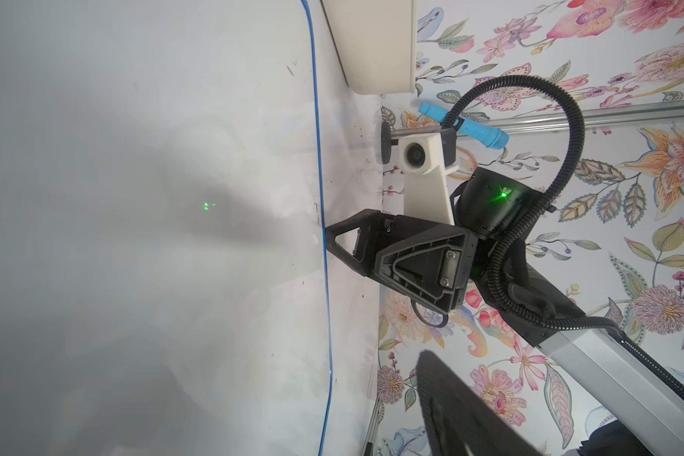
Determine the lateral and vertical displacement of the end effector required to align it with the cream-white storage box at (372, 47) in the gripper frame. Give it in mm.
Answer:
55 mm right and 119 mm up.
Ignoring left-right and up-down, how far ahead of the fingers along the tool axis is the cream-white storage box at (372, 47), in mm?
Answer:
Around 236 mm forward.
